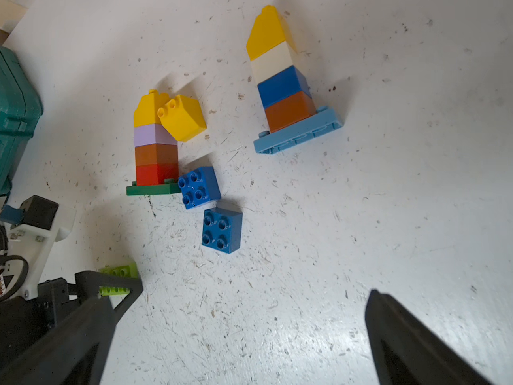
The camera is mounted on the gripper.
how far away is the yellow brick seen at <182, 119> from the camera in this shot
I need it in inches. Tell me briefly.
From the viewpoint of this photo, the yellow brick seen at <182, 119> is 10.3 inches away.
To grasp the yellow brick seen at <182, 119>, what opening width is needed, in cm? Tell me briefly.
The yellow brick seen at <182, 119> measures 4.1 centimetres across.
